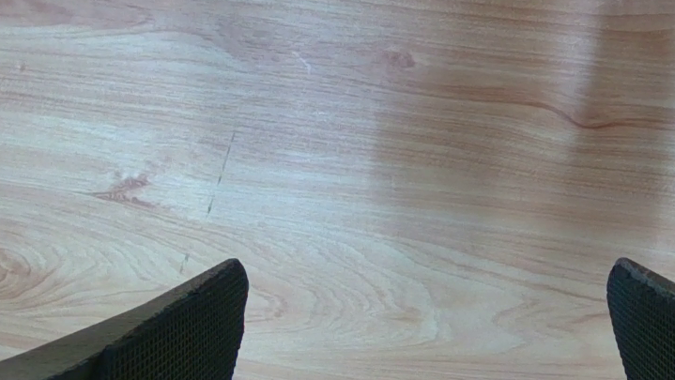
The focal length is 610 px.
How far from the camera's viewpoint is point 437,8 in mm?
178

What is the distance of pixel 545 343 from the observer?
204mm

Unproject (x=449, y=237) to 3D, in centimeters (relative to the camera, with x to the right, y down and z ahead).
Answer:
(3.8, 1.6, 20.1)

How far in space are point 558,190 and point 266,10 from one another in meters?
0.107

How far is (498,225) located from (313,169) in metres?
0.064

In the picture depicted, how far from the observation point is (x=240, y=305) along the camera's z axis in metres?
0.152

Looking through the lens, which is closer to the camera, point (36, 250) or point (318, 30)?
point (318, 30)

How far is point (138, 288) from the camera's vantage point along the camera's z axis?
0.803ft

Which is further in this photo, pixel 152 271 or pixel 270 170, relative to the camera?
pixel 152 271

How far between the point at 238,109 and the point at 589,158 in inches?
4.50

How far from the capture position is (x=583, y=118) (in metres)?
0.175

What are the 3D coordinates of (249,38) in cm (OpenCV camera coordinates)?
(-2.7, -4.8, 19.8)

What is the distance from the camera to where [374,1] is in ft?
0.600

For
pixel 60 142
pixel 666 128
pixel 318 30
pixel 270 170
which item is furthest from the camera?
pixel 60 142

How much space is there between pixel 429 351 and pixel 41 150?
15.7 centimetres

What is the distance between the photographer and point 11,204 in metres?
0.247

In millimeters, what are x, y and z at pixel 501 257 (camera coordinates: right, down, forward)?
(56, 23, 198)

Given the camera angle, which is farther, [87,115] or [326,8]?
[87,115]

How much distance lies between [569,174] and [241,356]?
14.3 centimetres

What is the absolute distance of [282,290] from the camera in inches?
8.93

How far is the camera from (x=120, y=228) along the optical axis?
9.34 inches

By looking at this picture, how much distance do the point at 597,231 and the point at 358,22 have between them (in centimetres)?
10.1

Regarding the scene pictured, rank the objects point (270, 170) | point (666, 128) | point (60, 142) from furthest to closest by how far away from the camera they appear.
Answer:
point (60, 142) → point (270, 170) → point (666, 128)
